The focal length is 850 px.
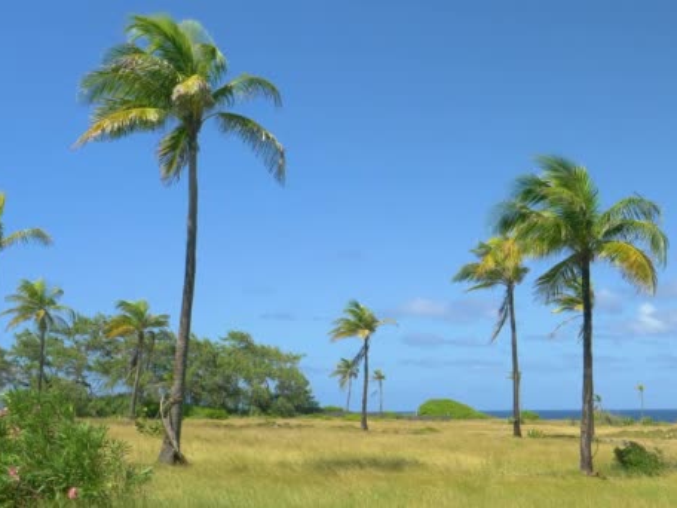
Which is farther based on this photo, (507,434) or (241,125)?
(507,434)

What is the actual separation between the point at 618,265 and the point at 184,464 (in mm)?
11972

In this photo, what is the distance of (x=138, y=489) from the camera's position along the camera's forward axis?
11.6 metres

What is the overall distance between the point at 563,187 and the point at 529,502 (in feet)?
35.9

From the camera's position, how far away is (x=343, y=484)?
630 inches

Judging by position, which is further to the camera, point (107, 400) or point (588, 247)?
point (107, 400)

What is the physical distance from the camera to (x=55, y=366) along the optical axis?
72949 mm

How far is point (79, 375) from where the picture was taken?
7312 cm

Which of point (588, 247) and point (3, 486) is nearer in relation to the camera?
point (3, 486)

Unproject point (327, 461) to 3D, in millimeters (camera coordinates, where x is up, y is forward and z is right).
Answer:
(-5501, 22733, -292)

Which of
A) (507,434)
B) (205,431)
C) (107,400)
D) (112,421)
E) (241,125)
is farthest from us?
(107,400)

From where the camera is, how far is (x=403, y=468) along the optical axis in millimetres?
21234

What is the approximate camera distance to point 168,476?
16.6 meters

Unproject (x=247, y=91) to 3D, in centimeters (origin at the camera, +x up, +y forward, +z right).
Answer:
(408, 2158, -229)

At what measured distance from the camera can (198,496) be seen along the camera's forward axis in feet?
42.1

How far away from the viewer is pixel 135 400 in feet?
189

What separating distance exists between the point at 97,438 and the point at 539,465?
638 inches

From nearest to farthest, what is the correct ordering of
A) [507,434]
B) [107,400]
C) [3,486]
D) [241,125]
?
[3,486]
[241,125]
[507,434]
[107,400]

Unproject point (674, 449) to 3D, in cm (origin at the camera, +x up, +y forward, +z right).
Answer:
(-719, 3100, 1237)

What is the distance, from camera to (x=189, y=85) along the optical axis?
1916 centimetres

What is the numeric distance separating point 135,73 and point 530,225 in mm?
10453

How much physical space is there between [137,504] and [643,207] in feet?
53.6

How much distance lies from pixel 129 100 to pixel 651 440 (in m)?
29.3
